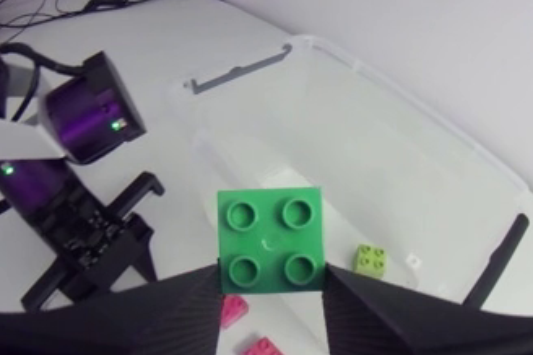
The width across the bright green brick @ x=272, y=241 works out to 3 cm.
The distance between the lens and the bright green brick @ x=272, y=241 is 10 cm.
